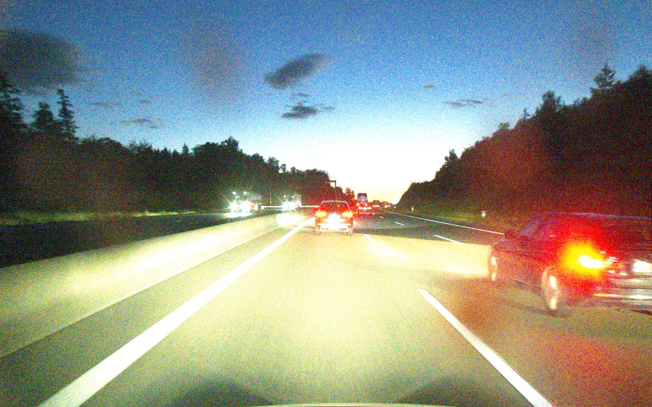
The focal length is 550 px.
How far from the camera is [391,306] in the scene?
27.2 feet

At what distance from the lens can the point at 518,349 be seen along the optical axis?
19.3ft

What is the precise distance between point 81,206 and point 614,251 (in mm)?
62304

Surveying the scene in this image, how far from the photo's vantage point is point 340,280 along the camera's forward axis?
11.0 meters

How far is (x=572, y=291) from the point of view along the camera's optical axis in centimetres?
707

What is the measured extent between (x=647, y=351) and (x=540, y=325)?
1380 millimetres

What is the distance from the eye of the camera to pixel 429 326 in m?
6.96

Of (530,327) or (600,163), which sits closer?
(530,327)

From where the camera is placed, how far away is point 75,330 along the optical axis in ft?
21.2

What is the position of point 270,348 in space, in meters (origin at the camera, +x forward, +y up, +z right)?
(5.80, -1.50, -0.65)

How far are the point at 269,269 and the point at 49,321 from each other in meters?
6.67

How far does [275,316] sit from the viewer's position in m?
7.45

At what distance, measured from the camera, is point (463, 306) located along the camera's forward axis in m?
8.35

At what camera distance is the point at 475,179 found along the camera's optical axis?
79748 mm

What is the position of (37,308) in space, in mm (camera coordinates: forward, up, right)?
(6173, -1162, -3309)

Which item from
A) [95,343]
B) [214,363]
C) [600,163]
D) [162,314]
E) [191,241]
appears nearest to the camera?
[214,363]

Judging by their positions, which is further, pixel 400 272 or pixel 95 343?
pixel 400 272

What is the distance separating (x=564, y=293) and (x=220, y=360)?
4.60 m

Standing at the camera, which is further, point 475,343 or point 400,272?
point 400,272

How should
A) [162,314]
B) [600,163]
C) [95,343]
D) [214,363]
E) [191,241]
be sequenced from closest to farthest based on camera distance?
[214,363], [95,343], [162,314], [191,241], [600,163]

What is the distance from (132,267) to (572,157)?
46111mm

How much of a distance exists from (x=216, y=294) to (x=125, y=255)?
1.59 meters

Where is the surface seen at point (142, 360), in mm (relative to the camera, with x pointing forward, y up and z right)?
(5315, -1482, -1835)
